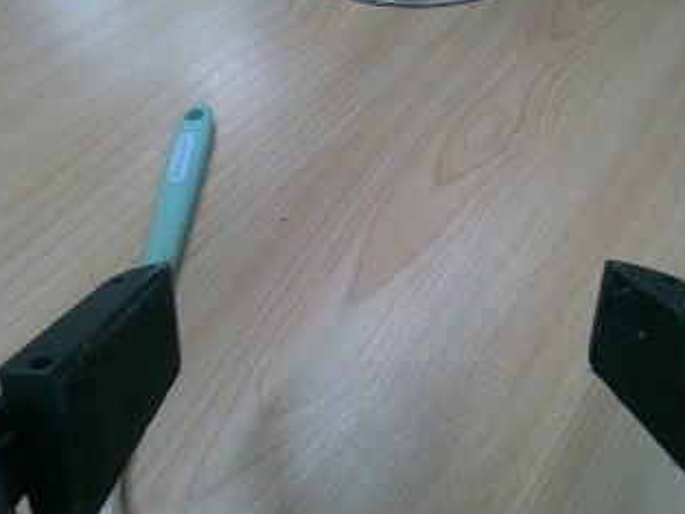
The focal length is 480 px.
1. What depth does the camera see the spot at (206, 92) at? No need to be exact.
The distance between the lens and the spot at (206, 92) is 21 cm.
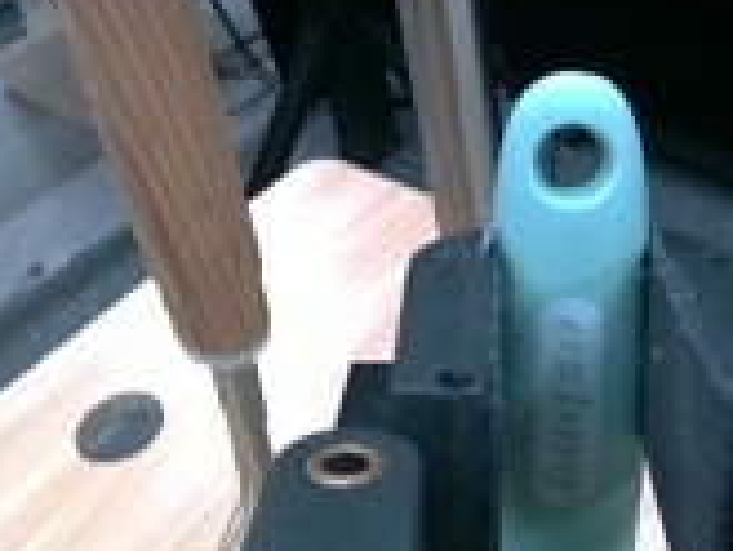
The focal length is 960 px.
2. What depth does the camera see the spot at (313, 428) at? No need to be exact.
The distance between the lens and the spot at (313, 428) is 52 cm.
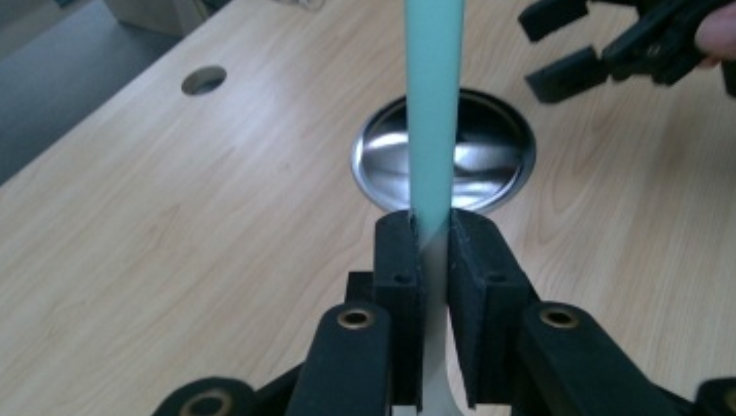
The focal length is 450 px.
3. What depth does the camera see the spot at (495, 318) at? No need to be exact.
The distance between the lens and the spot at (495, 318) is 8 cm.
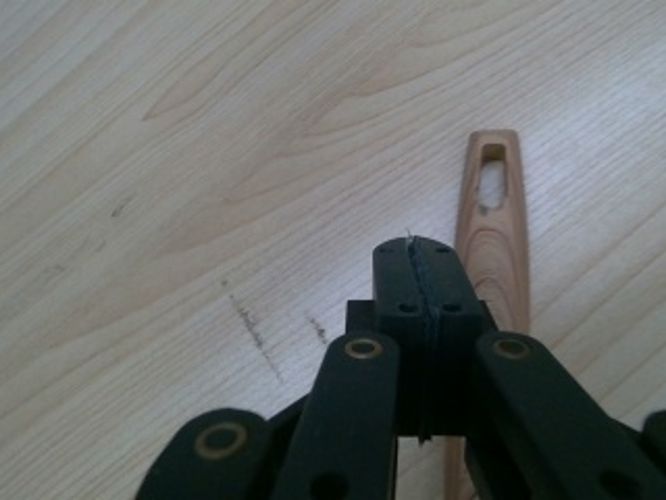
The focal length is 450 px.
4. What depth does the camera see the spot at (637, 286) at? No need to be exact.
The distance between the lens and the spot at (637, 286) is 13 cm.
